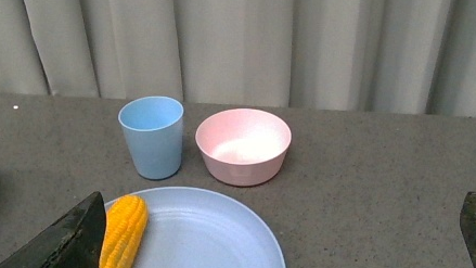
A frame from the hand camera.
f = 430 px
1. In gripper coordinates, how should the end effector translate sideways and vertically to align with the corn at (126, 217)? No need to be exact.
It's 0.12 metres to the left and 0.24 metres down.
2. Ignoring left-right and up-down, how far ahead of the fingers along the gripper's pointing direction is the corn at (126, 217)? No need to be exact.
That'd be 0.24 metres.
